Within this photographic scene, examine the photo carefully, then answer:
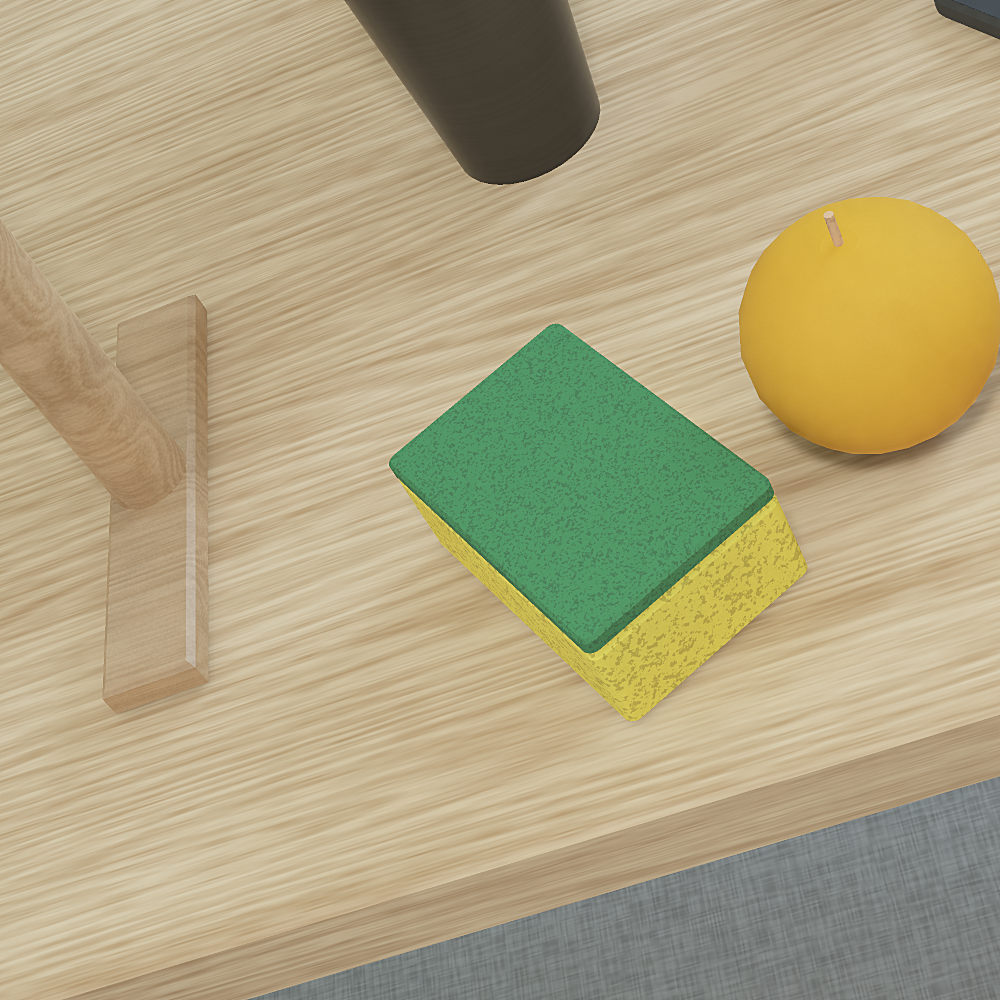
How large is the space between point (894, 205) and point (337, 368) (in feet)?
0.67

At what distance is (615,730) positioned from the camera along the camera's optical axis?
506 millimetres

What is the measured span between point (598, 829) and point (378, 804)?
0.06 m

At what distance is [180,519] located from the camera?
600 mm

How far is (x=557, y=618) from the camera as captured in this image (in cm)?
48.5

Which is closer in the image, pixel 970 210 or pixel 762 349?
pixel 762 349

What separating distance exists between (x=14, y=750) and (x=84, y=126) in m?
0.30

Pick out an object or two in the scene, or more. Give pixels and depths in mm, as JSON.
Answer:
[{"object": "sponge", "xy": [601, 518], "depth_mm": 499}]

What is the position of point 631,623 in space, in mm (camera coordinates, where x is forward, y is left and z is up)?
(484, -32, -30)

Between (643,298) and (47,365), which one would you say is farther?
(643,298)

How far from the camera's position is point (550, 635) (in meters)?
0.51

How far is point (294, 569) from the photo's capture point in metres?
0.59

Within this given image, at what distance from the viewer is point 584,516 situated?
0.50m

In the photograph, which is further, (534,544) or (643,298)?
(643,298)

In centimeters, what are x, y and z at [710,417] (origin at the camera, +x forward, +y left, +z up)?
(56.0, -6.0, 2.3)

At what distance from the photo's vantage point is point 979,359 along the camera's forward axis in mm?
494

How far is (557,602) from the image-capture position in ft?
1.60

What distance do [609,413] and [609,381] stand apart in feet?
0.04
